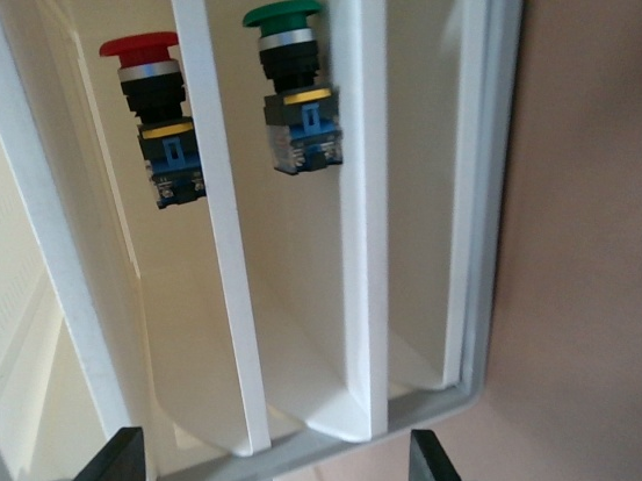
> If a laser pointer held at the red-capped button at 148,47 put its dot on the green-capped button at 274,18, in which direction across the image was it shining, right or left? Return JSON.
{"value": "right"}
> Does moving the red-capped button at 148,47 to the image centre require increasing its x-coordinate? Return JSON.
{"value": "yes"}
